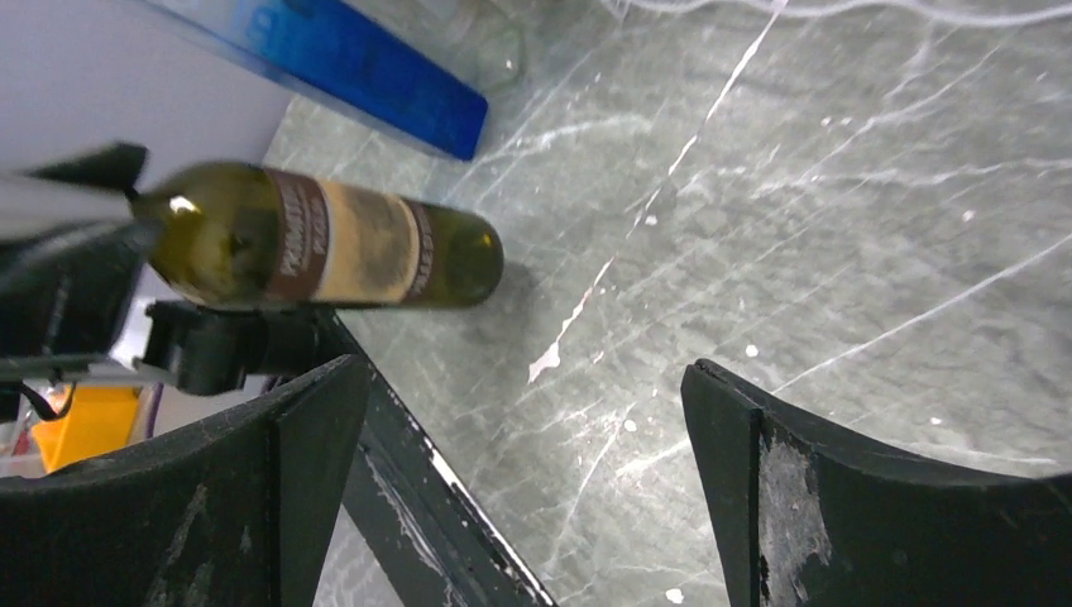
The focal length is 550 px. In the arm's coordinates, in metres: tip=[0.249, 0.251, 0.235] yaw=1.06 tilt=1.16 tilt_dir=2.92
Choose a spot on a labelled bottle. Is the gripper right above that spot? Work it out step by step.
Labelled bottle: pixel (281, 239)
Where the gripper would land: (740, 393)
Gap right in the picture ≈ -0.151 m
Gap up in the picture ≈ 0.068 m
Picture right, in the arm's axes = (cos(yaw), sin(yaw)) = (cos(1.06), sin(1.06)) = (0.489, 0.872)
Picture up, in the arm's axes = (-sin(yaw), cos(yaw)) = (-0.872, 0.489)
Move = gap right × picture right + gap up × picture up = -0.151 × (0.489, 0.872) + 0.068 × (-0.872, 0.489) = (-0.133, -0.098) m
Target = tip + move = (0.249, 0.251) + (-0.133, -0.098) = (0.116, 0.153) m
Distance to move = √((-0.133)² + (-0.098)²) = 0.165 m
Lined up (within 0.02 m)? 0.165 ≥ 0.02, so no
